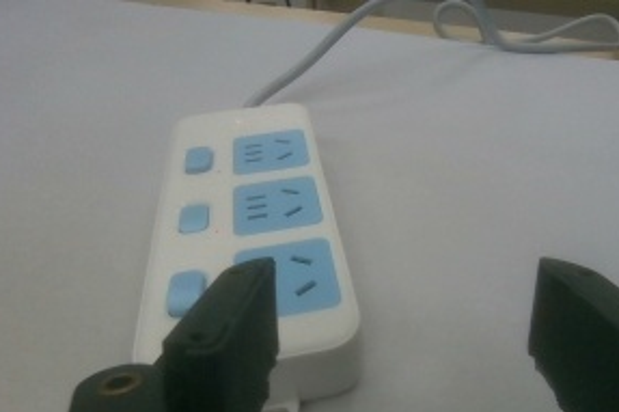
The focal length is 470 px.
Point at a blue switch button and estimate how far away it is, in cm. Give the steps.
Position in the image: (188, 281)
Edges: (167, 309), (197, 273)
Apparent size = √((197 - 167)² + (309 - 273)²) = 47 px
Actual size ≈ 1.6 cm
Depth = focal length · actual size / apparent size = 470 · 1.6 / 47 = 16.0 cm
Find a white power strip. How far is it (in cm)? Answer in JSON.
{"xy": [244, 208], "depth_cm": 18.9}
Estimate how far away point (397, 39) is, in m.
0.40
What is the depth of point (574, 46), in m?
0.37
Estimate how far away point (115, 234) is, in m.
0.23
